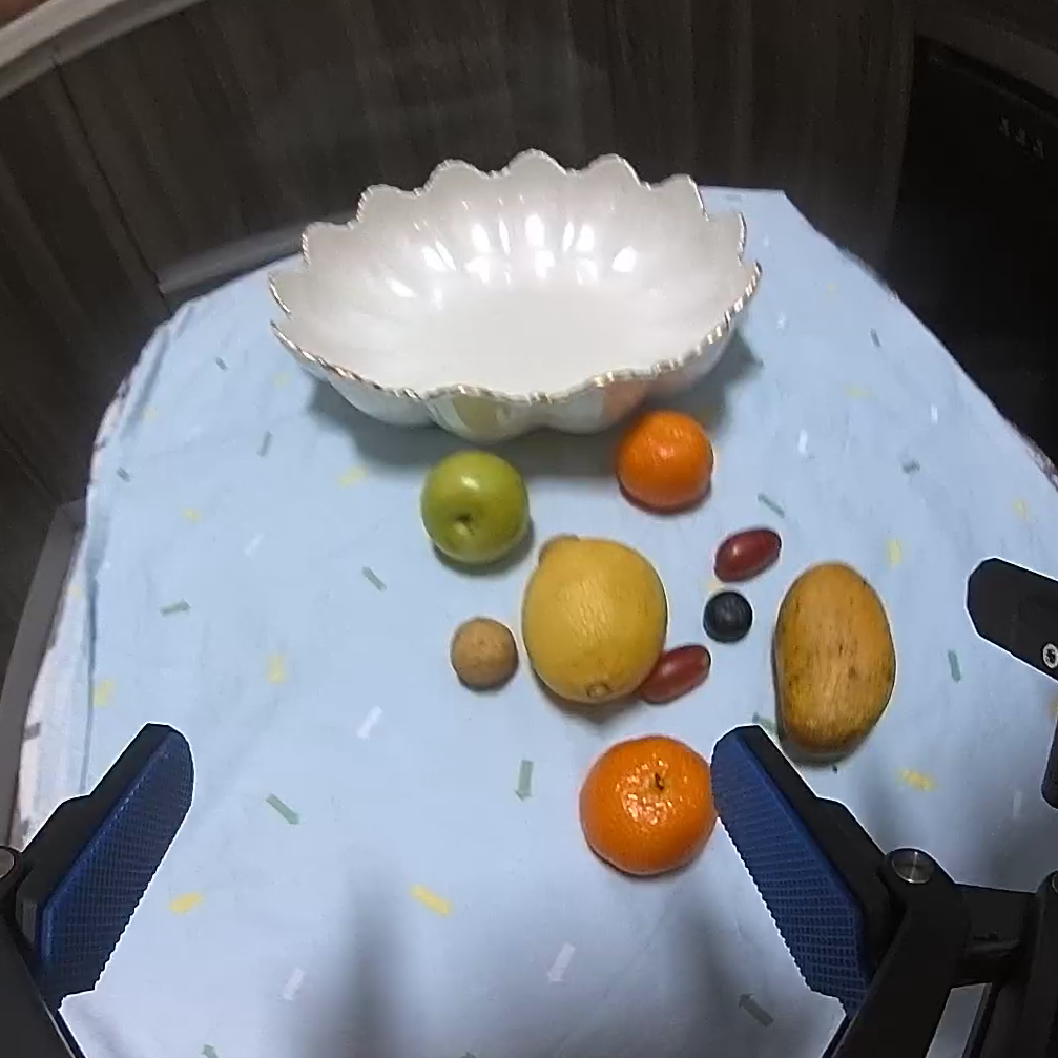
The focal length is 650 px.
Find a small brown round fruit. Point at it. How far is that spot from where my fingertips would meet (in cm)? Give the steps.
Where the fingertips would meet: at (449, 717), depth ~ 13.1 cm
Small brown round fruit: at (484, 647), depth ~ 24.0 cm
Ahead = object depth - fingertip depth = 24.0 - 13.1 = 10.9 cm
Right of the fingertips ~ 1.3 cm
Down from the fingertips ~ 0.2 cm
Straight-line distance = sqrt(ahead**2 + right**2 + down**2) = sqrt(10.9**2 + 1.3**2 + 0.2**2) = 11.0 cm
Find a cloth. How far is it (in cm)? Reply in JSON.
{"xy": [379, 974], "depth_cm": 18.8}
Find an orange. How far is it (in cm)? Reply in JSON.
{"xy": [647, 804], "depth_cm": 18.1}
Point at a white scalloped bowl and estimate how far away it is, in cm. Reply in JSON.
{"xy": [513, 301], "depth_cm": 40.5}
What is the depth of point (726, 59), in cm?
52.6
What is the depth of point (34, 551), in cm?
91.1
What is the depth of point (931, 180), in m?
0.529
